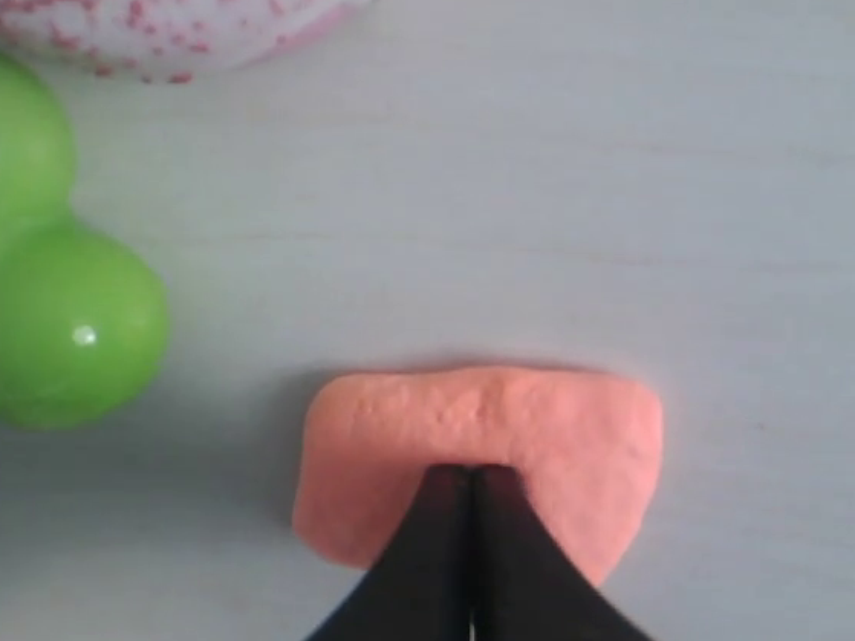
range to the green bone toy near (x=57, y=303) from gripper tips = 69 millimeters.
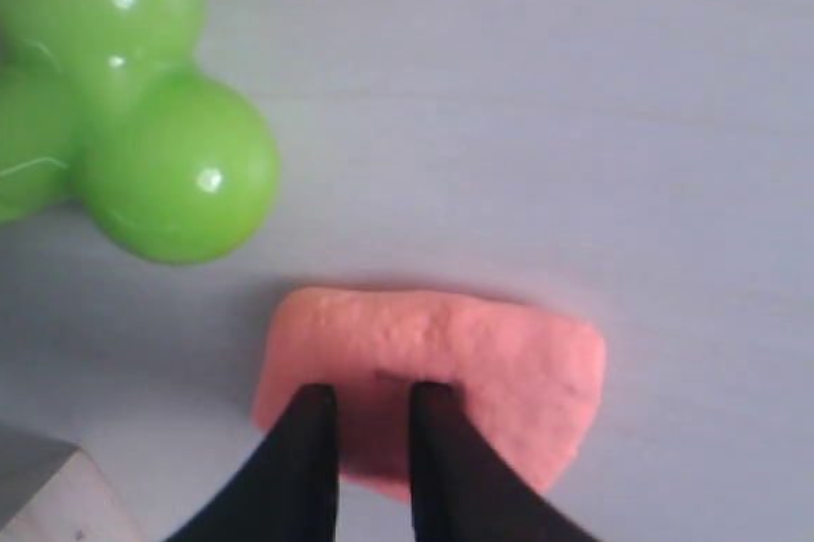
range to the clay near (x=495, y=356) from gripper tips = 26 millimeters.
